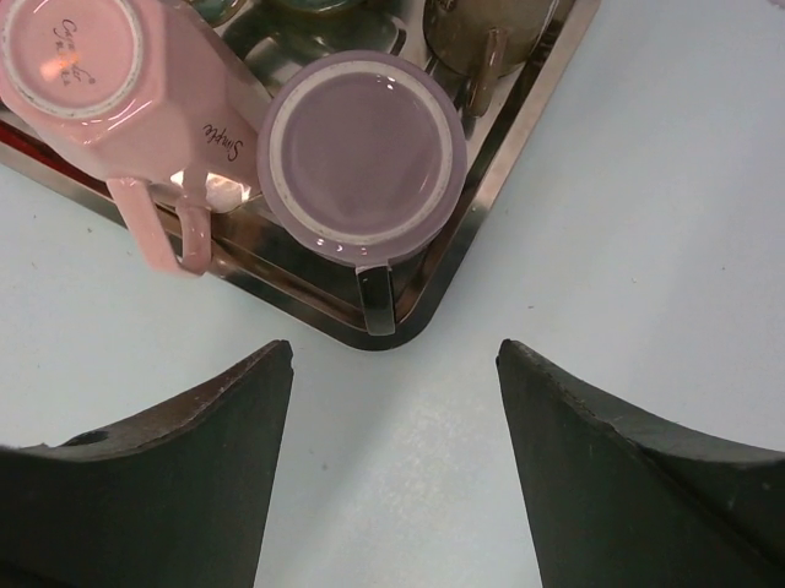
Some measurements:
Sweeping upward from the bottom border of the picture, would the pink mug be reached after the pink handle? -> Yes.
If I widen the canvas only on the side opposite where the pink mug lies relative to the gripper, do I extend the left or right edge? -> Right.
After a horizontal flip of this photo, the pink handle would be on which side of the gripper: right or left? -> Right.
After mirroring the image top-to-bottom, which would appear higher, the pink handle or the pink mug? -> The pink handle.
